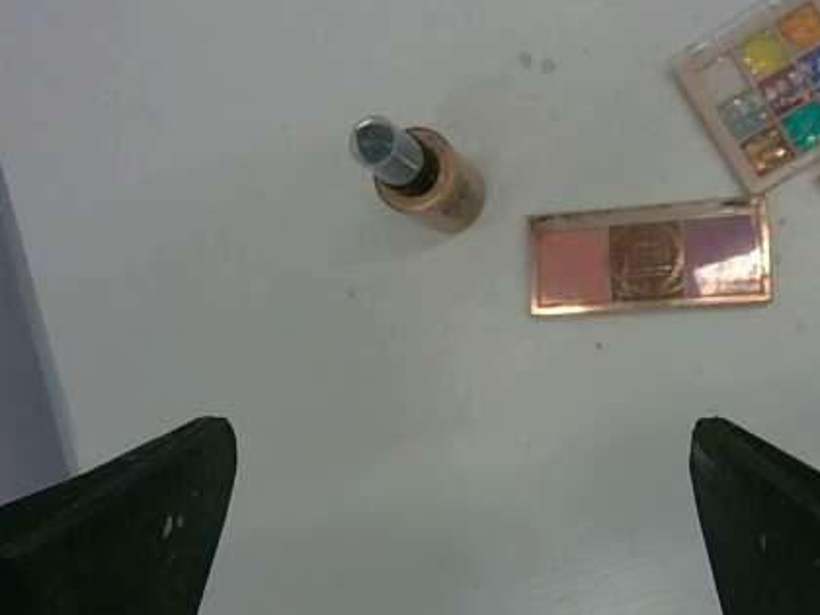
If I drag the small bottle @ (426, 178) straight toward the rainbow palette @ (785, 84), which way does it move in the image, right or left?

right

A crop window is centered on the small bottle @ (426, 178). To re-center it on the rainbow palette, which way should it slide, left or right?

right

